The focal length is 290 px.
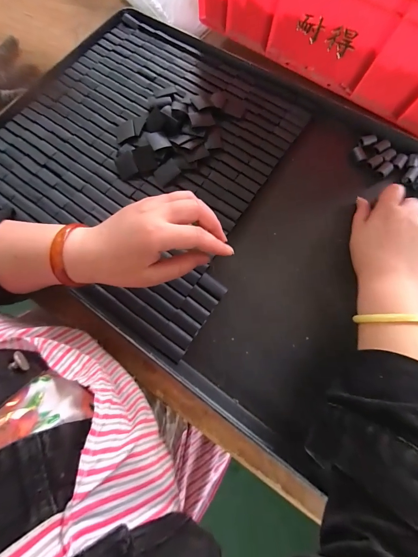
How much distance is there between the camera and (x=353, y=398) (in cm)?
23.8

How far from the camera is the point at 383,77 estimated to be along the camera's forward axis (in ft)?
1.083

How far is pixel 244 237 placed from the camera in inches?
13.88

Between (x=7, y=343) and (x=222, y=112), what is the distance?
0.344 metres

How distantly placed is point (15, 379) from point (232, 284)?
227mm

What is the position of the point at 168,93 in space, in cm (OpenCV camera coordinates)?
(-5.7, -26.6, 37.5)

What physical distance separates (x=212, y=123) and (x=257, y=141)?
0.211ft

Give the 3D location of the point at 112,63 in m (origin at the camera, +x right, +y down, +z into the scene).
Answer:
(-0.148, -0.333, 0.395)

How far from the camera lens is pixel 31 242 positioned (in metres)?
0.274

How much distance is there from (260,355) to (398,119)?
1.188 ft

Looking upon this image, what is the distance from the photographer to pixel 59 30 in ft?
1.382

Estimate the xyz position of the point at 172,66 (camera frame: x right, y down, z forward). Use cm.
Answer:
(-5.5, -32.4, 39.2)

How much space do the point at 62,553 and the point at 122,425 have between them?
72mm

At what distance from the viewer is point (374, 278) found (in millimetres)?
289

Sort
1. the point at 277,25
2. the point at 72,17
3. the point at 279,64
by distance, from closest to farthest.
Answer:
the point at 277,25 < the point at 279,64 < the point at 72,17

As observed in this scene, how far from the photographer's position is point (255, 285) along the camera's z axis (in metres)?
0.363

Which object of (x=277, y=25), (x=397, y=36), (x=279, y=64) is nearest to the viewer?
(x=397, y=36)

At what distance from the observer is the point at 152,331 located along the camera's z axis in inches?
12.99

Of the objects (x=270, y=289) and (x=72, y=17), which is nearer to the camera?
(x=270, y=289)

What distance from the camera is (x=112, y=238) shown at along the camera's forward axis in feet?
0.822

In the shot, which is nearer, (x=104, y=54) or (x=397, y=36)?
(x=397, y=36)

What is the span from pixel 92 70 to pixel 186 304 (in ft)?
1.253
